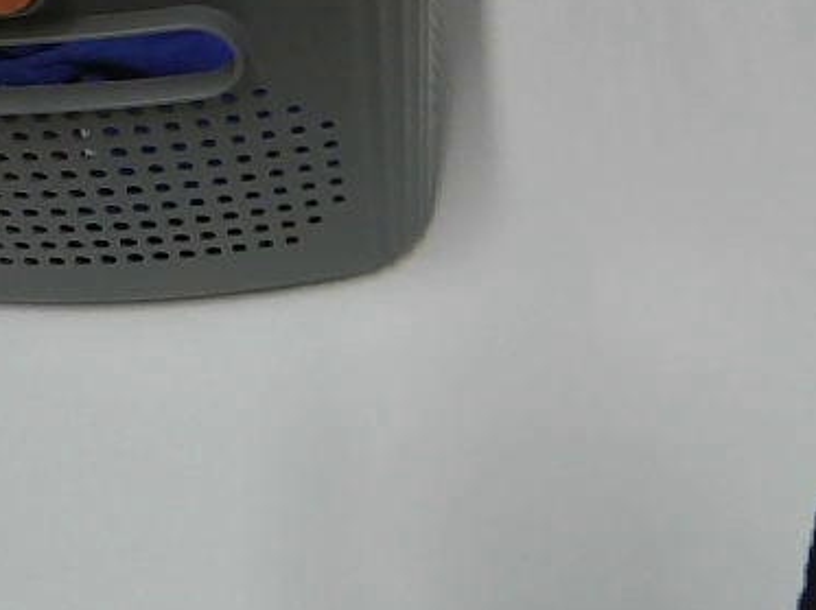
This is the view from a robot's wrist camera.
[request] Where would you grab the grey perforated basket seen at (149, 176), its right or left side, to pull it out toward the nearest side edge of the image?
[reply] Left.
[request] Would a small pan to the left move the grey perforated basket seen at (149, 176) closer to the edge of the picture?
[reply] No.
